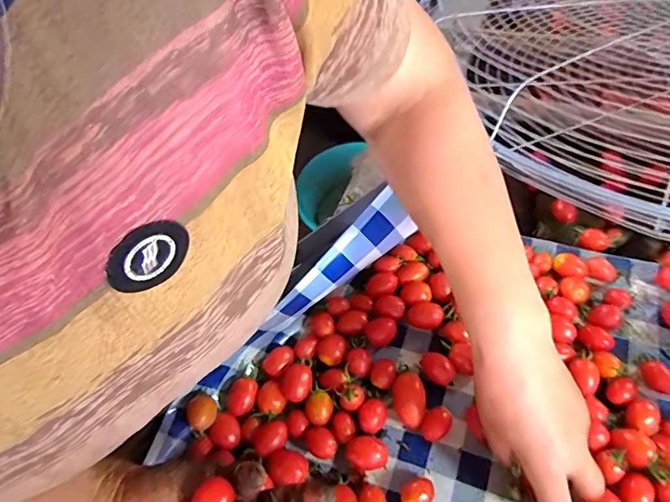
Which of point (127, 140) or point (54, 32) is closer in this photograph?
point (54, 32)

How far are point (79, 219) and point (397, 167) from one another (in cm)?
21.6

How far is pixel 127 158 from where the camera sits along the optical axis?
0.187 metres

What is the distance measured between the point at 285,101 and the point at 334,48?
52 mm

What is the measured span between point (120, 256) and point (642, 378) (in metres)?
0.436

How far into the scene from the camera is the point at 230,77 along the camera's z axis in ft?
0.619

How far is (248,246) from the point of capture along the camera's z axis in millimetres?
237

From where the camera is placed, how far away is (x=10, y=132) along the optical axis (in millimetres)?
164

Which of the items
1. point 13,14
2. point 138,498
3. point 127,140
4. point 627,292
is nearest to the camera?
point 13,14

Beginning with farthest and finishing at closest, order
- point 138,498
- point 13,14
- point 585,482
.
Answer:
point 585,482
point 138,498
point 13,14

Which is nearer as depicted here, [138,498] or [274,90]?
[274,90]

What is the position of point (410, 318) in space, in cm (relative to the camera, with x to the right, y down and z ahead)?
(7.2, 6.5, 45.8)

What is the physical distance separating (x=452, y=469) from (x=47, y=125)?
0.373 m

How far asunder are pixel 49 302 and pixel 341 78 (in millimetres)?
184

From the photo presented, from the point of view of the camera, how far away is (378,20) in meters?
0.258

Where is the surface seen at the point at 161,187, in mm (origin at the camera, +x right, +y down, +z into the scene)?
(-72, -26, 198)

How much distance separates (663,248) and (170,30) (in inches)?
22.35

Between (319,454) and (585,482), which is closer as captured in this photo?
(585,482)

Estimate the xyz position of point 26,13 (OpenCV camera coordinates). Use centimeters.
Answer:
(-10.0, -7.7, 15.4)

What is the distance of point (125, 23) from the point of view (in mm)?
166

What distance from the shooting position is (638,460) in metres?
0.365

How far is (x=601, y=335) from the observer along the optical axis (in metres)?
0.430

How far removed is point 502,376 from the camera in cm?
31.5
